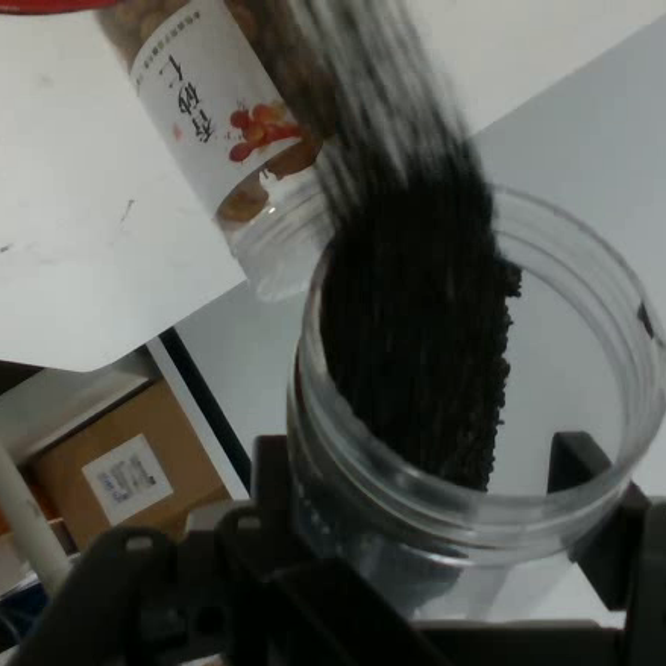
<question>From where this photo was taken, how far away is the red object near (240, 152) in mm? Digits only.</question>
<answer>296</answer>
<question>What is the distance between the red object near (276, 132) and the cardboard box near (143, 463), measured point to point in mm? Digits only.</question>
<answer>1021</answer>
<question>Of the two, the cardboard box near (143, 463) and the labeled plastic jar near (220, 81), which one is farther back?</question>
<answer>cardboard box</answer>
